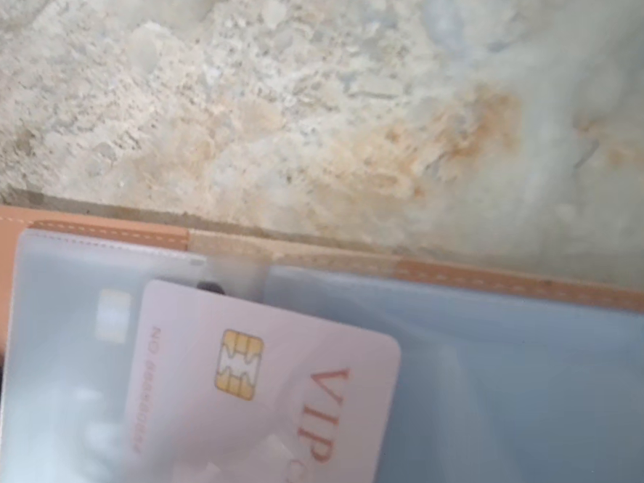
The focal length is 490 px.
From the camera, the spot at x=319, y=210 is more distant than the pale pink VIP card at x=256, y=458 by 0.021 metres.
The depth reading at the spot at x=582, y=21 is 0.105 metres.
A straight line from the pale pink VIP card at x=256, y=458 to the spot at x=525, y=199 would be 0.065 metres long.
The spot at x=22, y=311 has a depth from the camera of 0.107 metres.
